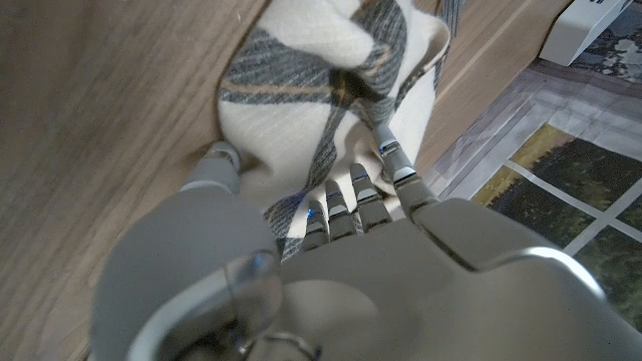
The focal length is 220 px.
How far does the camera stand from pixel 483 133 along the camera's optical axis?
1.313ft

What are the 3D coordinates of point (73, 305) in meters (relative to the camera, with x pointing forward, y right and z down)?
(0.142, -0.153, 0.069)

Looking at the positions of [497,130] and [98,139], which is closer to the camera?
[98,139]

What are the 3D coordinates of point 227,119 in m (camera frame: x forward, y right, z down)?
(0.119, -0.047, -0.032)

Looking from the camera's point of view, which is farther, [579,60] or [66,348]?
[579,60]

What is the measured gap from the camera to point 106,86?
0.094 meters

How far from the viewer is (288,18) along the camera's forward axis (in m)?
0.099

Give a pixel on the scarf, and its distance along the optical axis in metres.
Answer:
(300, 69), 0.114 metres

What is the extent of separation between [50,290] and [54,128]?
0.094 metres

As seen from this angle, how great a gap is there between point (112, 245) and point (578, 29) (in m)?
0.571

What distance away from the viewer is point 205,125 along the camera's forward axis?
0.127 meters

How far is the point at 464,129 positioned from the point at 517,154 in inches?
3.34

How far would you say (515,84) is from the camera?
400 mm

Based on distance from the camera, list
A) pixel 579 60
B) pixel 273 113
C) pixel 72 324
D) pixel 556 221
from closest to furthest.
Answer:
pixel 273 113 → pixel 72 324 → pixel 556 221 → pixel 579 60

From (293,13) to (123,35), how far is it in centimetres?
6.9

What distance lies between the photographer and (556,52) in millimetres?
357

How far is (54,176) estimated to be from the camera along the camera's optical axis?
0.101 m

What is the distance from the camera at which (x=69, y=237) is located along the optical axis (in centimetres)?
11.8
